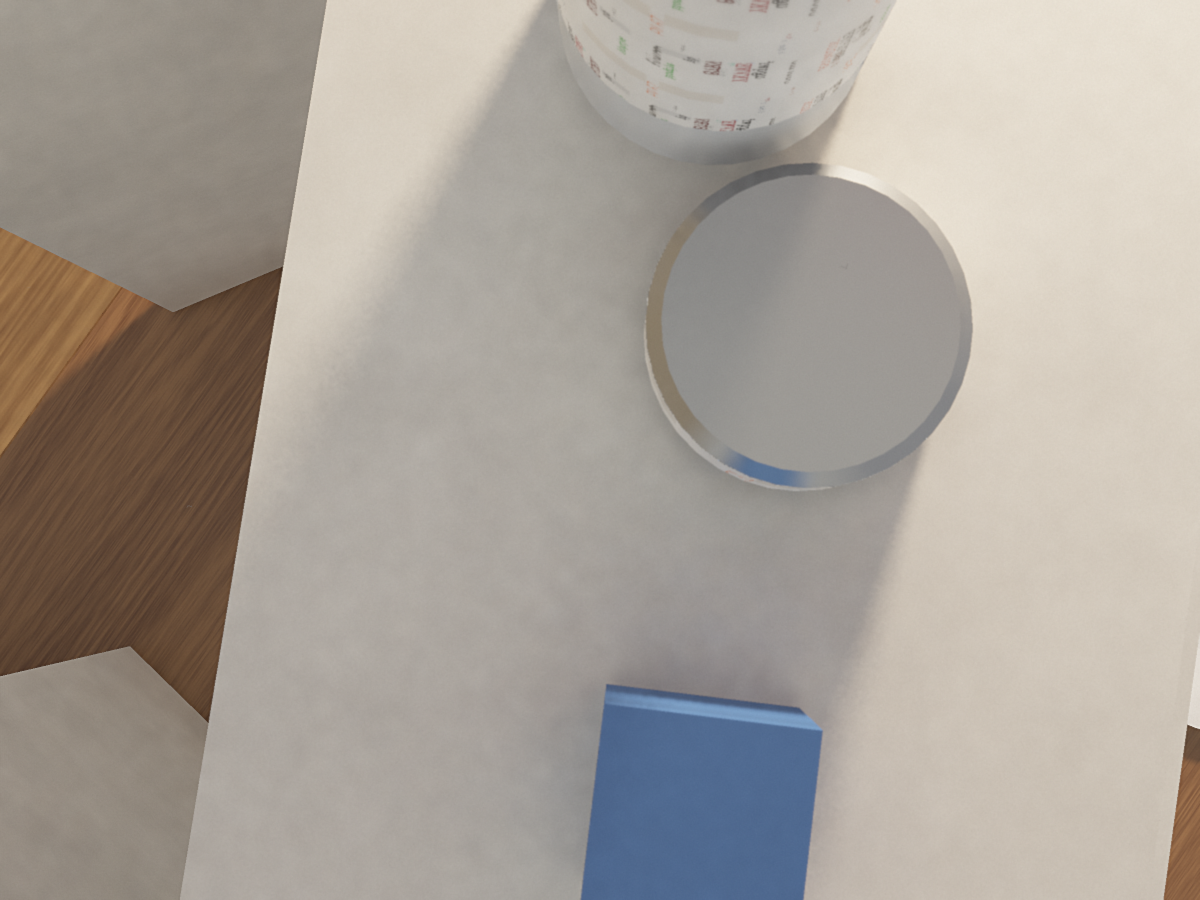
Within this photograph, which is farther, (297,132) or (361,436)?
(297,132)

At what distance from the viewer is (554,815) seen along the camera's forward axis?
0.459 m

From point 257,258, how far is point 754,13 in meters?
0.742

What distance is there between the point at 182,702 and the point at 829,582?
691 mm

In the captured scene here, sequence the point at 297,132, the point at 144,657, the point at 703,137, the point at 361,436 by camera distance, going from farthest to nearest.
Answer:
1. the point at 144,657
2. the point at 297,132
3. the point at 361,436
4. the point at 703,137

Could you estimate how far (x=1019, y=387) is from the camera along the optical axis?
46.3cm

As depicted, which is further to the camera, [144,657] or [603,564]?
[144,657]

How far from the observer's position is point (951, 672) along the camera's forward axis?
1.508ft

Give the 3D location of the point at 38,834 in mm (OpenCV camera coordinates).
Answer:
(-244, 167, 725)

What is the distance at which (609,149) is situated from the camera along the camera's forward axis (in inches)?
18.42

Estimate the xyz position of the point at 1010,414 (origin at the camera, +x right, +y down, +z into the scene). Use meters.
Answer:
(0.114, -0.010, 0.463)

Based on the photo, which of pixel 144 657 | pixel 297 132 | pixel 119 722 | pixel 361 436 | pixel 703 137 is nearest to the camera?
pixel 703 137

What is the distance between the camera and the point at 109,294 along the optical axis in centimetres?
170.5

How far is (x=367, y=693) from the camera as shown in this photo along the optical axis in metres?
0.461

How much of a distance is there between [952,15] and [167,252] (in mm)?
578

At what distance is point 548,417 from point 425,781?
0.106m

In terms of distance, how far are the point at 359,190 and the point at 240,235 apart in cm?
51.7

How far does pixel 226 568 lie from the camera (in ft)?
3.517

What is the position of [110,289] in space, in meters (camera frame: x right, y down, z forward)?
(-0.500, -0.164, 1.705)

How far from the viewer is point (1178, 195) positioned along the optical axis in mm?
465

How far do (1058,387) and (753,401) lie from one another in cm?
9.4

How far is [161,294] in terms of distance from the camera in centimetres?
102.1
